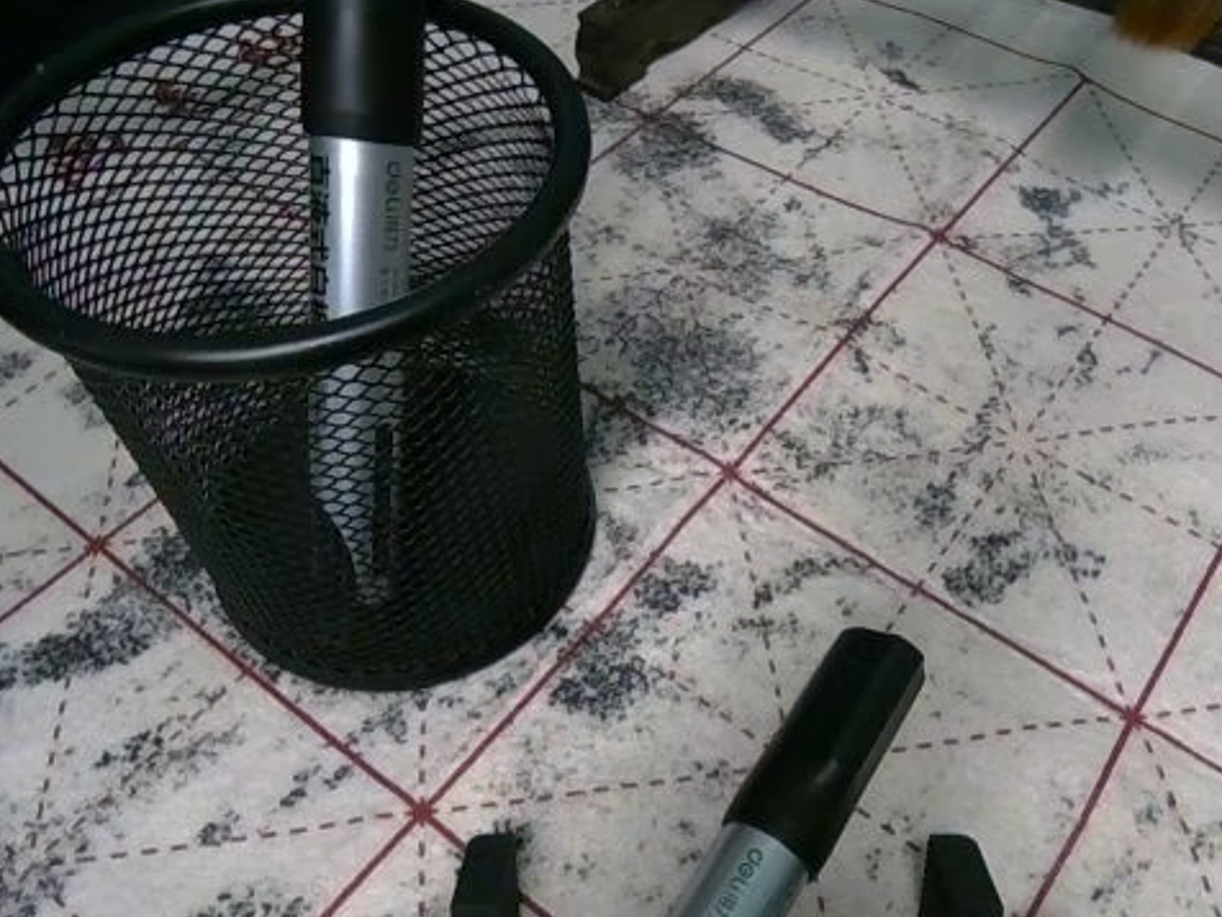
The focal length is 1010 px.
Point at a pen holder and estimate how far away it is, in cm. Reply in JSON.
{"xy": [453, 522], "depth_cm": 17.1}
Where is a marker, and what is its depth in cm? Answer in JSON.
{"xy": [745, 895], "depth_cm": 16.9}
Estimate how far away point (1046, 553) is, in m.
0.22
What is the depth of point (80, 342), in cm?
12.4
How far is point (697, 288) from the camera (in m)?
0.27
